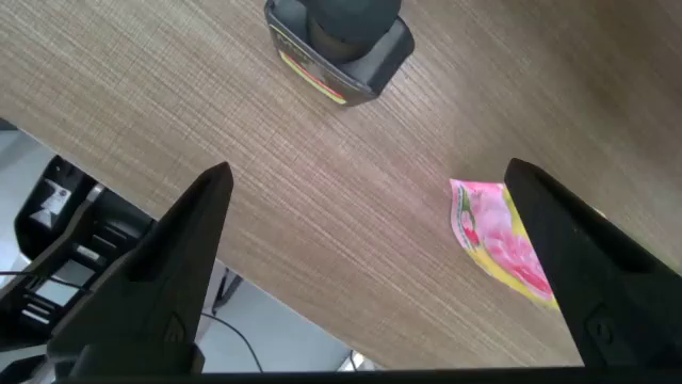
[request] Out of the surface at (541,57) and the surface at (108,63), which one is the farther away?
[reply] the surface at (541,57)
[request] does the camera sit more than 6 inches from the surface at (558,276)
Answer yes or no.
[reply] no
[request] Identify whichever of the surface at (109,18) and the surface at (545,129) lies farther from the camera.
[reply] the surface at (545,129)
